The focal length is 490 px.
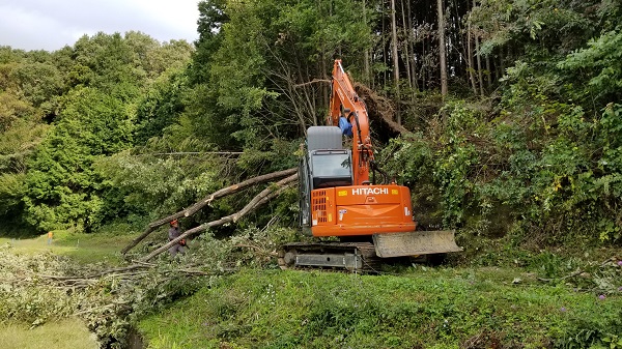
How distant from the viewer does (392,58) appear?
2058 cm

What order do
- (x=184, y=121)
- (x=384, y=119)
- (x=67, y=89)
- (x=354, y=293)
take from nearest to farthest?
(x=354, y=293), (x=384, y=119), (x=184, y=121), (x=67, y=89)

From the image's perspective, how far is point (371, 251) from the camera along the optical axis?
816 cm

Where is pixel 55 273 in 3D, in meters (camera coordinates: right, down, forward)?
(-5.59, 2.18, 10.62)

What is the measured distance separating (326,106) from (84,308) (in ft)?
35.0

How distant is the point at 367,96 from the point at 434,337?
411 inches

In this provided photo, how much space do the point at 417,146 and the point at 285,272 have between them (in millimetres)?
4692

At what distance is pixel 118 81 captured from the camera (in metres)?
43.7

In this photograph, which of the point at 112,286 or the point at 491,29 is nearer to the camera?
the point at 112,286

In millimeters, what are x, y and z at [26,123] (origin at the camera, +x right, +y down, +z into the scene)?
(-23797, -4248, 40594)

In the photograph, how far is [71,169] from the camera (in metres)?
32.2

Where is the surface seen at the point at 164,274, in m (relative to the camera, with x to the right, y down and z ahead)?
(-2.88, 1.98, 9.54)

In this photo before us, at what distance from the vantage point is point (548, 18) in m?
9.63

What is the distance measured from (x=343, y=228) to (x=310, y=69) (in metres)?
10.7

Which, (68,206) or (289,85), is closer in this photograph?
(289,85)

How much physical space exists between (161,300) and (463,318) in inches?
244

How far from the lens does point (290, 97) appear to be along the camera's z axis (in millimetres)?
17484

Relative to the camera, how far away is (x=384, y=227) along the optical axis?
8.37m

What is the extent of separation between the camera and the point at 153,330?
331 inches

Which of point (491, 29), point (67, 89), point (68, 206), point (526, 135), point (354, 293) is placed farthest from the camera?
point (67, 89)

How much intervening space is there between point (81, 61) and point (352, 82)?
39.1 m

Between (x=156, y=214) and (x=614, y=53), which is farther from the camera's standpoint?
(x=156, y=214)

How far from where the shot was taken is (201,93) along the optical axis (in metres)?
18.2
